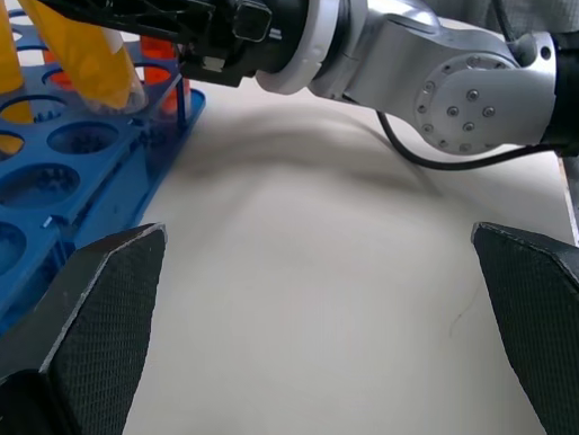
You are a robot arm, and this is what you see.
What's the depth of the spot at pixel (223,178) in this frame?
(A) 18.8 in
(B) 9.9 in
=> B
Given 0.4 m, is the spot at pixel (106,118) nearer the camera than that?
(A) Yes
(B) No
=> A
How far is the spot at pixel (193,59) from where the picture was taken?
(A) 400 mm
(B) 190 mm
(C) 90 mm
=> B
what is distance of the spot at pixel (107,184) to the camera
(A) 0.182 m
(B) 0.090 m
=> A
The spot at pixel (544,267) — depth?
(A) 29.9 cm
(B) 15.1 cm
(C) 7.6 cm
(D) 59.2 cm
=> C
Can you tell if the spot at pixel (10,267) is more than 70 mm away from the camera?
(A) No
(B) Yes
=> B
